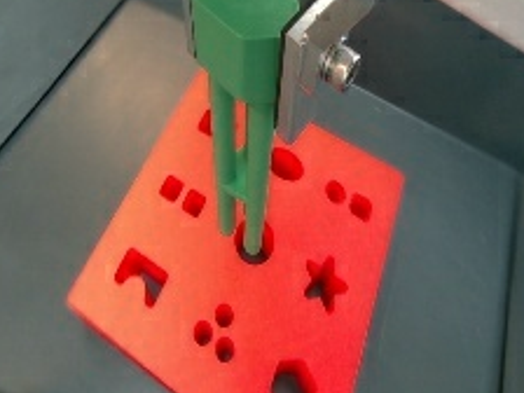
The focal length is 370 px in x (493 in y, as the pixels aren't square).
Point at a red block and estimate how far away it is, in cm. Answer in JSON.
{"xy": [270, 352], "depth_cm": 29.0}
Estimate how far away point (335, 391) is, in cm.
27.8
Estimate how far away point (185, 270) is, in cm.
31.7
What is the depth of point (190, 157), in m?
0.36
